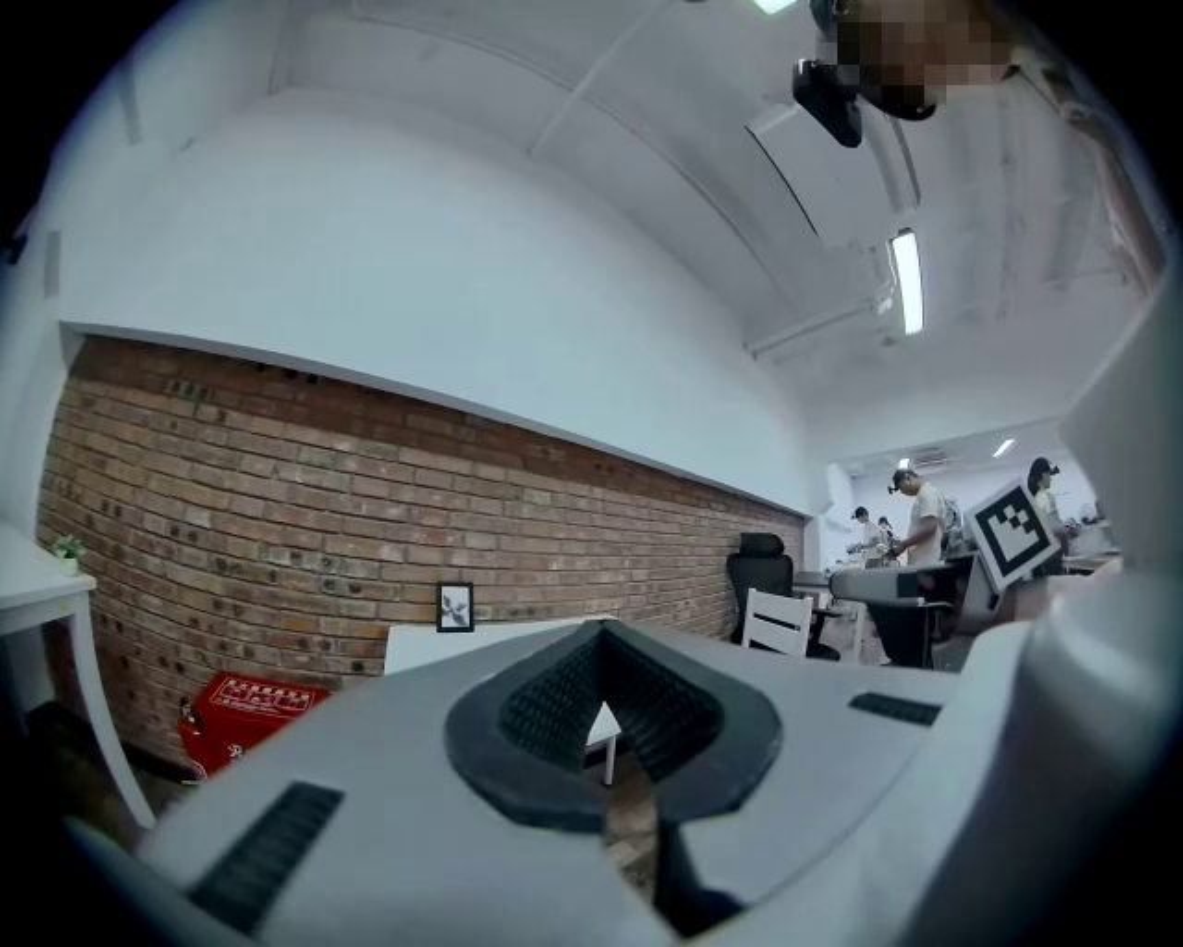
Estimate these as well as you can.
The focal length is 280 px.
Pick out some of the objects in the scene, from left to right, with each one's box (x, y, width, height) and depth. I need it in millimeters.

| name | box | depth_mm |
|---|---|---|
| white side table | [383, 614, 238, 172] | 550 |
| black picture frame | [436, 583, 39, 50] | 708 |
| black office chair | [726, 533, 115, 127] | 1647 |
| white chair | [741, 590, 72, 68] | 1018 |

